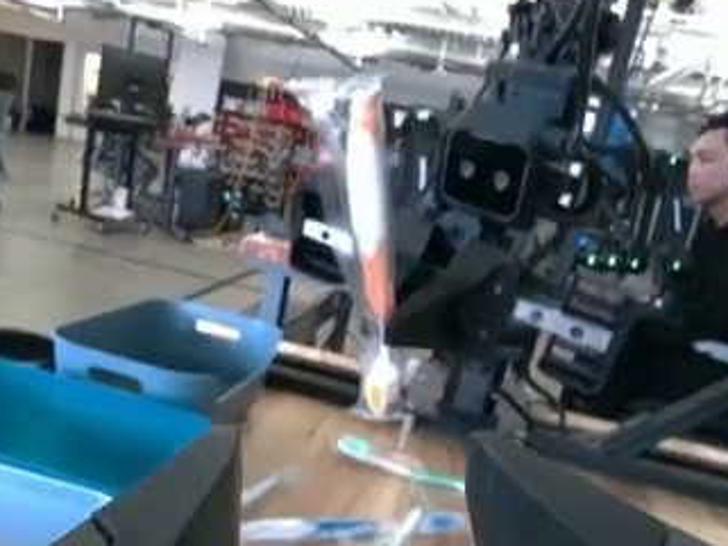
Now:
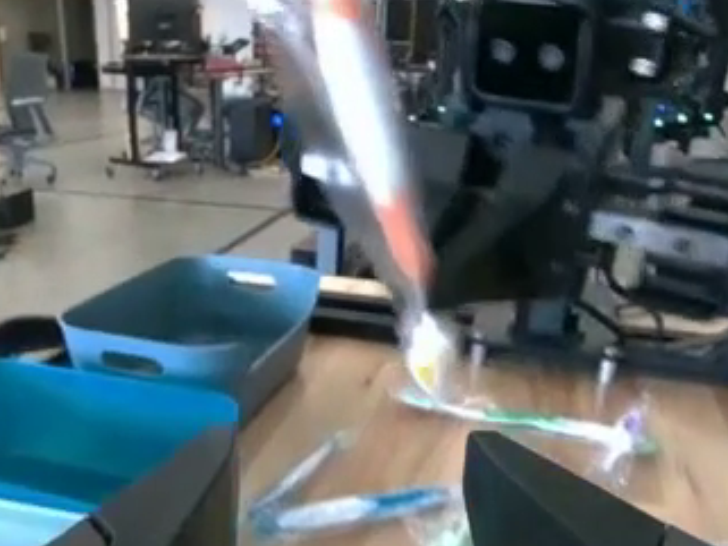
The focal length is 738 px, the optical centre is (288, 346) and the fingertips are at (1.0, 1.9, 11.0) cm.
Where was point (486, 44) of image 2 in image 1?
[455, 162]
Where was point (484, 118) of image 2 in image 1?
[447, 216]
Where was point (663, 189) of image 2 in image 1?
[570, 290]
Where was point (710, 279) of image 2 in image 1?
[593, 362]
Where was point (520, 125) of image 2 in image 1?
[472, 225]
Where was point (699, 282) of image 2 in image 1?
[585, 363]
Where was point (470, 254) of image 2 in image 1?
[422, 309]
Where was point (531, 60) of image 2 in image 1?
[487, 180]
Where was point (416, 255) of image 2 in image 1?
[385, 301]
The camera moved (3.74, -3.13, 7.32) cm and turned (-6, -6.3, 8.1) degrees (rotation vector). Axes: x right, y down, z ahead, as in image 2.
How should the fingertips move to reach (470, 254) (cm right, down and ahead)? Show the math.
In image 1: (422, 309)
Lens distortion: small
Without the rotation = (422, 309) rotated by (6, 6.3, -8.1) degrees = (497, 204)
Shift in y = 204 − 254 = -50 px
Pixels from centre = 204 − 346 = -142 px
Depth = (focal length × move down − pixels from centre × move ahead) / shift = (738 × (-3.13) − (-142) × 7.32) / (-50) = (-2309.94 − (-1039.44)) / (-50) = -1270.5 / (-50) = 25.4 cm
Right of the camera = (x − centre x) × depth / focal length = (470 − 288) × 25.4 / 738 = 6.3 cm
Down from the camera = (y − centre y) × depth / focal length = (254 − 346) × 25.4 / 738 = -3.2 cm
Offset = (right, down, depth) − fingertips = (6.3, -3.2, 25.4) − (1.0, 1.9, 11.0) = (5.3, -5.1, 14.4) cm
Would the fingertips close on that exact spot? no
